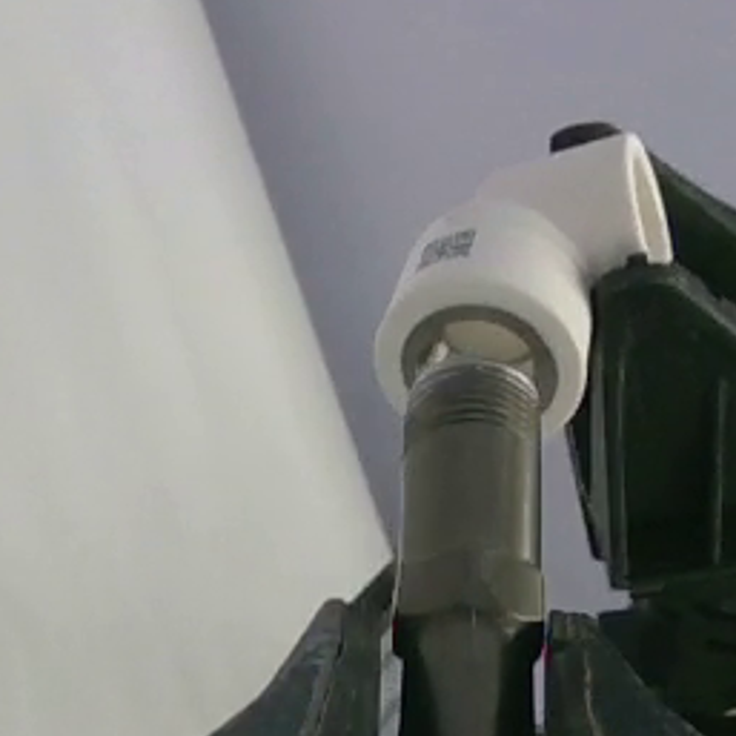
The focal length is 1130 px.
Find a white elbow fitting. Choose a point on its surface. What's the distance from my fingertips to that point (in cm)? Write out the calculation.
Where the fingertips would meet: pixel (461, 628), depth ≈ 14.9 cm
White elbow fitting: pixel (499, 276), depth ≈ 18.3 cm
Ahead = object depth - fingertip depth = 18.3 - 14.9 = 3.4 cm
Right of the fingertips ≈ 0.5 cm
Down from the fingertips ≈ -5.3 cm
Straight-line distance = √(ahead² + right² + down²) = √(3.4² + 0.5² + (-5.3)²) = 6.3 cm
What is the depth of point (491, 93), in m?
0.779
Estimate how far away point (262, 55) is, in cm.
81.1
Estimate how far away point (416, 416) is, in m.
0.166
